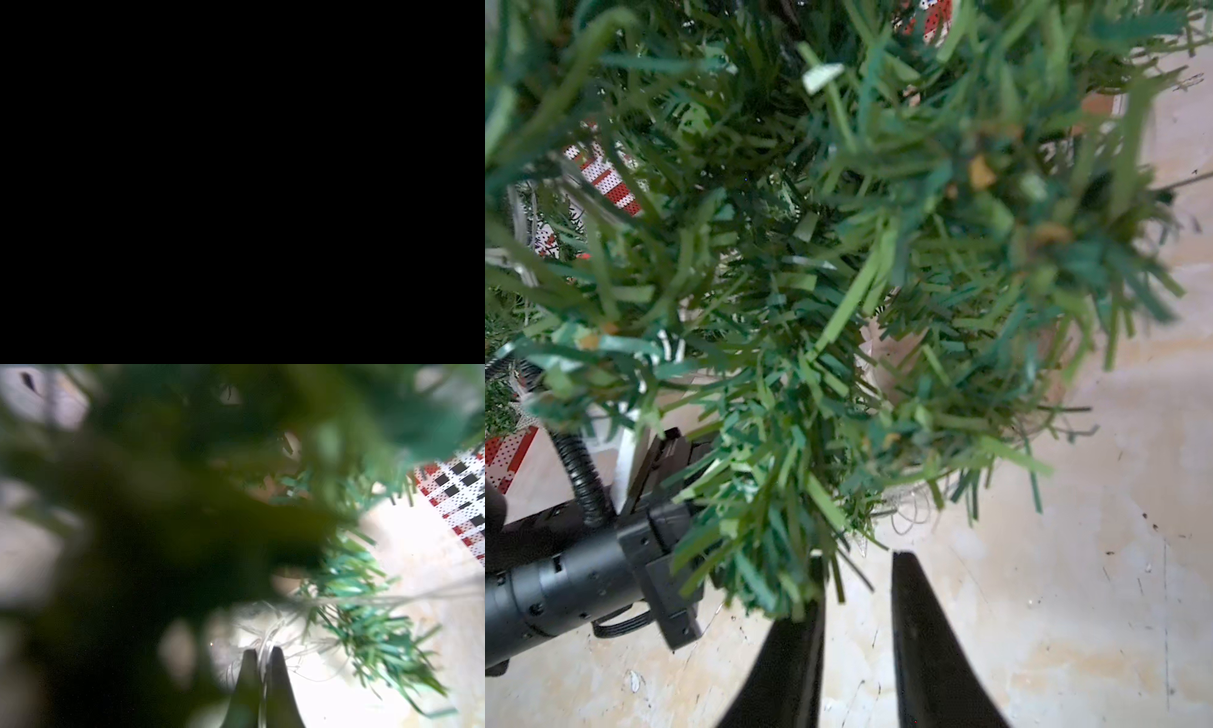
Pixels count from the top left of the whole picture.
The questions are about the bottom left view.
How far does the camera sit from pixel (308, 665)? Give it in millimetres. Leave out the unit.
149
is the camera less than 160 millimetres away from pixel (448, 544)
Nope.
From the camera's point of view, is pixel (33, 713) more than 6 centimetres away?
Yep.
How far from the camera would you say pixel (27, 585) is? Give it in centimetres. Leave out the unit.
11.4
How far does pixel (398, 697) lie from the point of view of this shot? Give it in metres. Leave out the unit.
0.165
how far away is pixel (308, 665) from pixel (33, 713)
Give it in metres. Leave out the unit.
0.148
